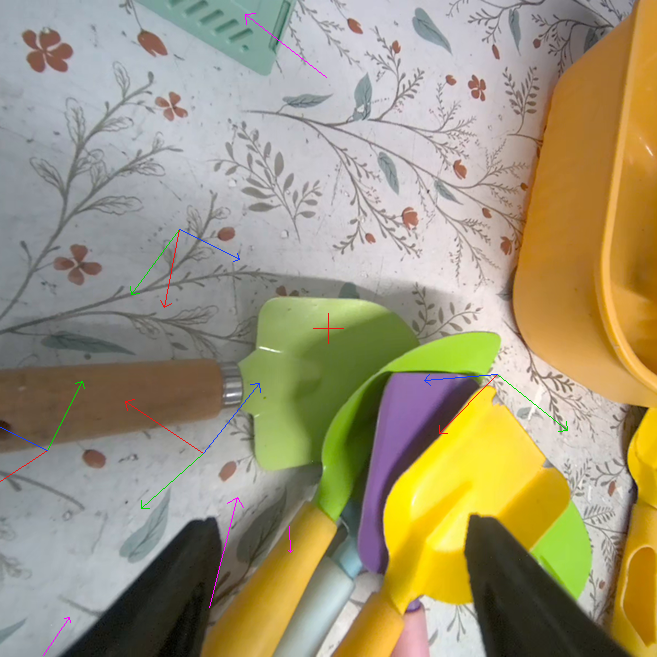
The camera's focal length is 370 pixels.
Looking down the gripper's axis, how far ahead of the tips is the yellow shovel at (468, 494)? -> 54 millimeters.
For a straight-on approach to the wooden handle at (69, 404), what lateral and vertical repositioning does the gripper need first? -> Left: 81 millimeters and up: 19 millimeters.
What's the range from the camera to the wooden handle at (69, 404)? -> 111 millimeters.
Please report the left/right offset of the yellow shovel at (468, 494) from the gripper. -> Right: 59 millimeters.
